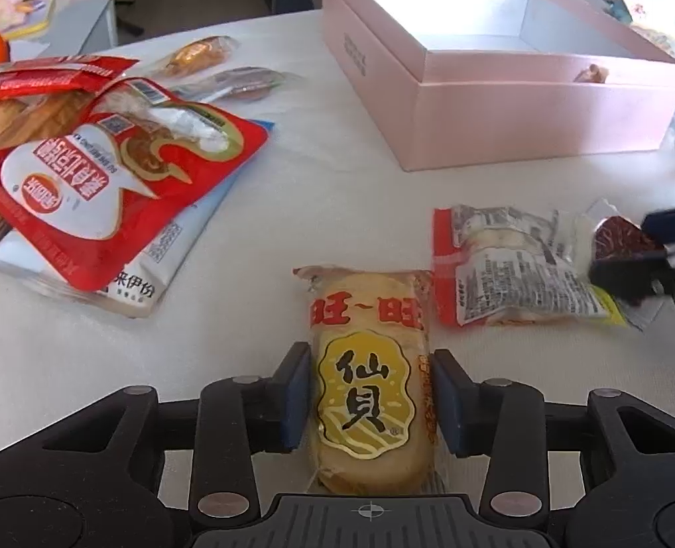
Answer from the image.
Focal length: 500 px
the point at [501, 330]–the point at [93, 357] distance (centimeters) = 15.4
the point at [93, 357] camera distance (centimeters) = 16.5
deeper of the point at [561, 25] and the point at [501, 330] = point at [561, 25]
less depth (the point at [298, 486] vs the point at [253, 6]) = point at [298, 486]
